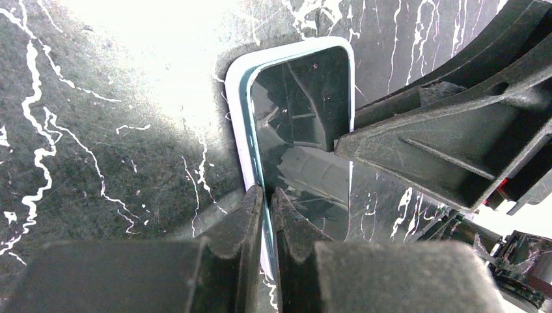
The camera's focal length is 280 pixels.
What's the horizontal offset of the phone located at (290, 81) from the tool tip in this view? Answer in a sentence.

The horizontal offset in the image from the tool tip to the phone located at (290, 81) is 1.2 centimeters to the right.

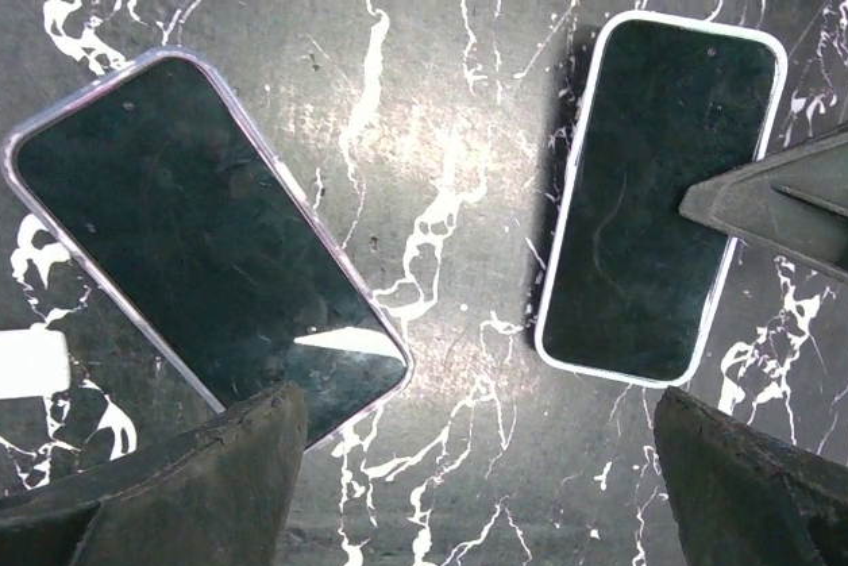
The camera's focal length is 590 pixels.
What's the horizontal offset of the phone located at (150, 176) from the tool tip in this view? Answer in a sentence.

The horizontal offset in the image from the tool tip to the phone located at (150, 176) is 11.3 centimeters to the left.

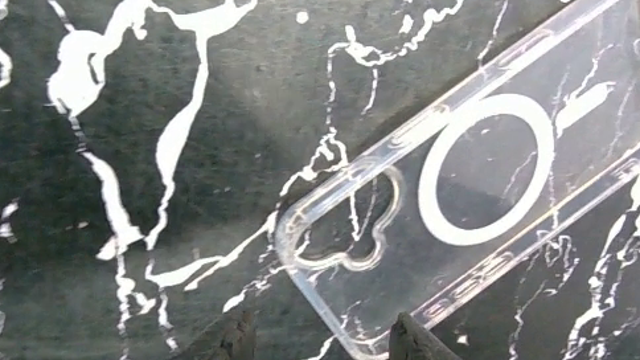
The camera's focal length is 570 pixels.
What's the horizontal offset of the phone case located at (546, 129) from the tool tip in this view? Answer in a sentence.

The horizontal offset in the image from the tool tip to the phone case located at (546, 129) is 8.0 centimeters to the right.

